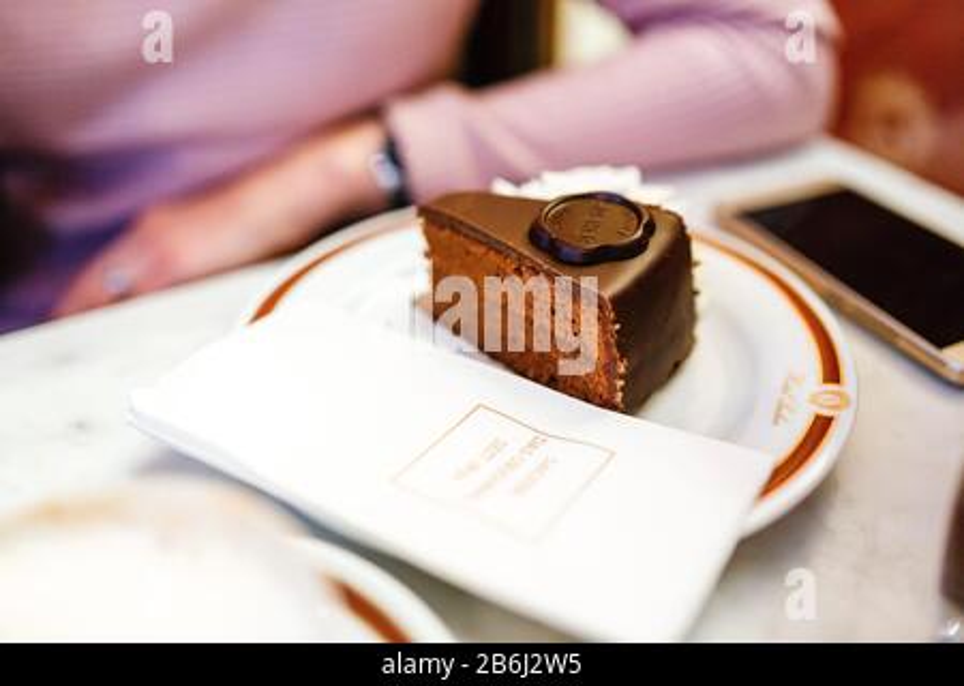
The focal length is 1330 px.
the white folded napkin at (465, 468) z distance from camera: 35.3 cm.
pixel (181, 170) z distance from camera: 56.6 cm.
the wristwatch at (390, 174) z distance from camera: 55.5 cm.
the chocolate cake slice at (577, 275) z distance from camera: 39.2 cm.
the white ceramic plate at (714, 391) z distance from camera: 40.9 cm.
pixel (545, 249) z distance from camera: 40.4 cm.
